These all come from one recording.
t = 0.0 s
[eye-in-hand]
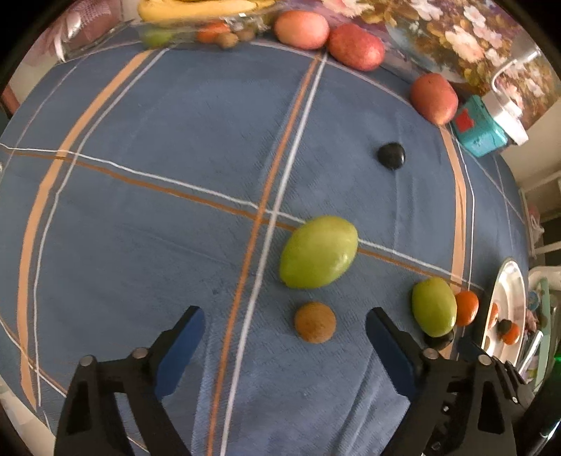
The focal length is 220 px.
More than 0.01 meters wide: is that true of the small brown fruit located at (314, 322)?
yes
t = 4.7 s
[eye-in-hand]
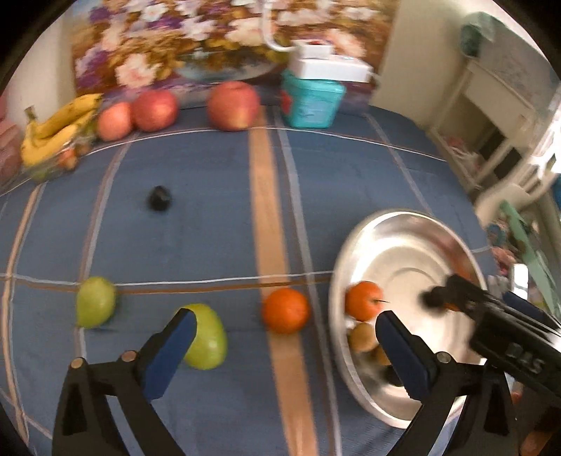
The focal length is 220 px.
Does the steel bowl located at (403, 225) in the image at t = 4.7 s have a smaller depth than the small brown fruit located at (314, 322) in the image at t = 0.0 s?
no
